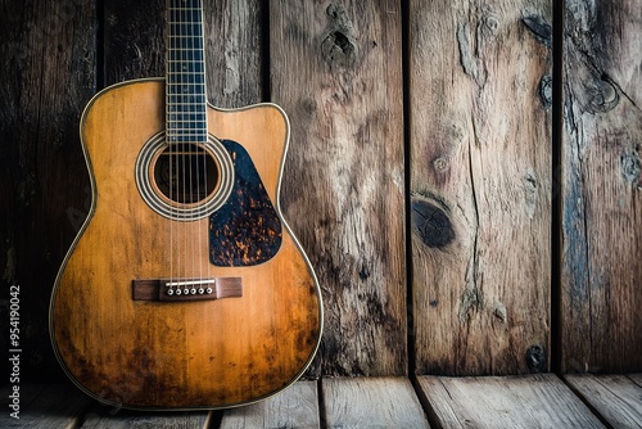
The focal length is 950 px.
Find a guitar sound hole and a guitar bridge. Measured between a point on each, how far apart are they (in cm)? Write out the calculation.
Guitar sound hole: at (186, 174), depth ≈ 150.0 cm
Guitar bridge: at (186, 289), depth ≈ 140.3 cm
Difference in the image plane ≈ 17.6 cm
Depth difference = 150.0 - 140.3 = 9.7 cm
Total distance = √(difference in the image plane² + depth difference²) = √(17.6² + 9.7²) = 20.1 cm
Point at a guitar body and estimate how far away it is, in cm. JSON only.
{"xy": [166, 247], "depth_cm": 141.0}
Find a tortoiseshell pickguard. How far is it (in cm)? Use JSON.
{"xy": [244, 217], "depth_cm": 142.9}
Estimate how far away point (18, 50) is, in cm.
156.5
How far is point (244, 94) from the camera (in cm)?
158.6
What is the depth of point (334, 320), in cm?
160.0
